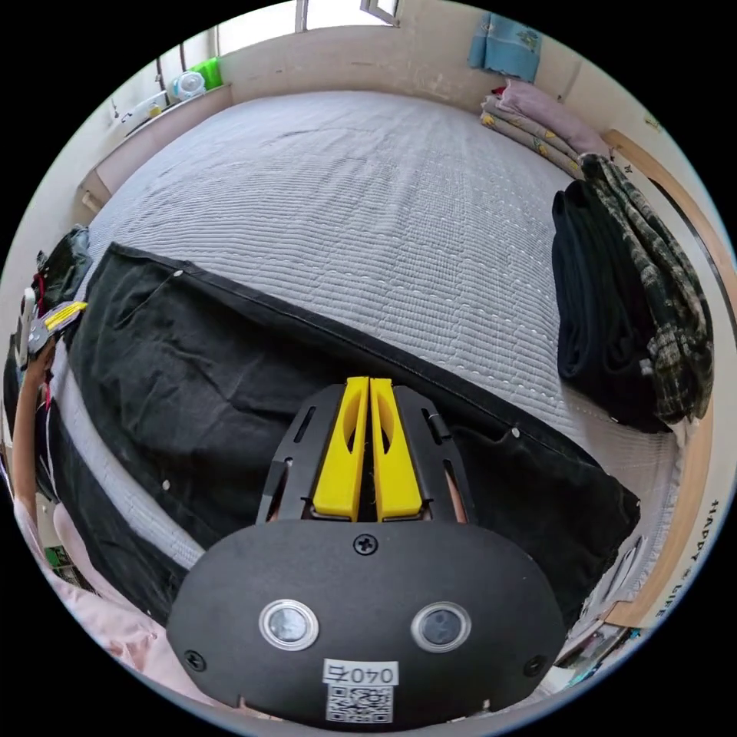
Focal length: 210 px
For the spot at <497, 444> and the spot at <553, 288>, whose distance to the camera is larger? spot at <553, 288>
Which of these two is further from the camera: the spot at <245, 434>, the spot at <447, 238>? spot at <447, 238>
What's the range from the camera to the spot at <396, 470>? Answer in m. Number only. 0.069
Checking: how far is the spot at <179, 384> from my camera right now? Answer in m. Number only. 0.143
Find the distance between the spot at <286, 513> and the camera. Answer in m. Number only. 0.054
